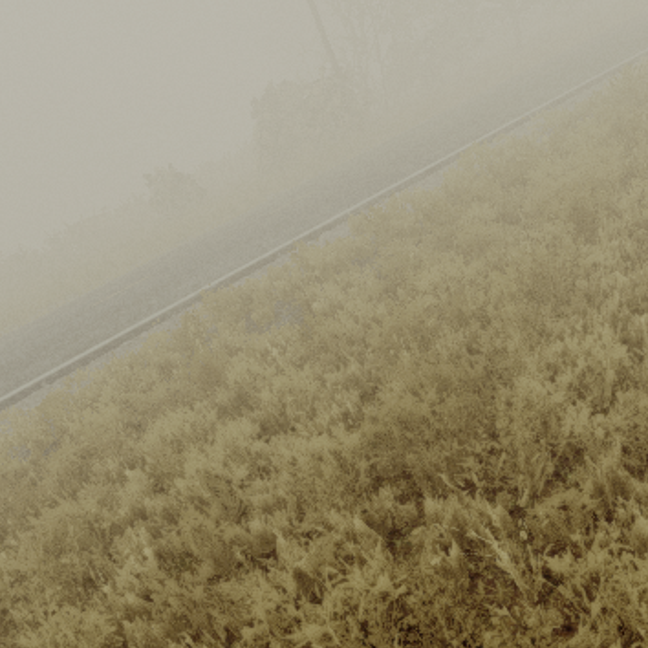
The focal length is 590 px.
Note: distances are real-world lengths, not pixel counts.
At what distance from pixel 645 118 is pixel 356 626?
9091 millimetres

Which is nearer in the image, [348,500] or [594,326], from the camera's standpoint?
[348,500]

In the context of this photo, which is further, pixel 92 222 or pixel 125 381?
pixel 92 222

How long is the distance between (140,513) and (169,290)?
774cm

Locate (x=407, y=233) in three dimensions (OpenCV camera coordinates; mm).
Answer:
(1303, -1358, 9359)

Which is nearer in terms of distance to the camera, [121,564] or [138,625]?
[138,625]

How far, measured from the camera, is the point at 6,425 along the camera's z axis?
8930mm

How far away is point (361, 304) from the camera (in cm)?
708

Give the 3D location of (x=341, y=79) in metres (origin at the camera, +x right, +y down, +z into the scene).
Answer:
(0.73, -9.92, 25.57)

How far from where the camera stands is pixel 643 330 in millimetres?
4361

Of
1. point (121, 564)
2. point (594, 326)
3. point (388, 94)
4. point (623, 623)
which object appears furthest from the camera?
point (388, 94)

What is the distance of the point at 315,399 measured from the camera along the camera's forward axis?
545cm

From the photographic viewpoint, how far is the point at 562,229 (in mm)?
6470

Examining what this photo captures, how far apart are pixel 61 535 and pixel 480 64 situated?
3345 centimetres

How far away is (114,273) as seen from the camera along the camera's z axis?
19493 mm

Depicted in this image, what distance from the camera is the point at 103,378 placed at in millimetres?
8364

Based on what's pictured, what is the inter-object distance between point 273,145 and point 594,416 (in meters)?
24.5

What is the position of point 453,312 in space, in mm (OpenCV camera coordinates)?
(1203, -82, 5496)

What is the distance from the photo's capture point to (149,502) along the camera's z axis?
4802 millimetres

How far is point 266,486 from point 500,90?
61.0 ft

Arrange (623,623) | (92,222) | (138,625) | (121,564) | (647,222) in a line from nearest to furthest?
(623,623) → (138,625) → (121,564) → (647,222) → (92,222)

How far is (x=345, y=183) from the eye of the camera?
601 inches

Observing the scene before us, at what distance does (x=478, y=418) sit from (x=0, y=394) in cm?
912
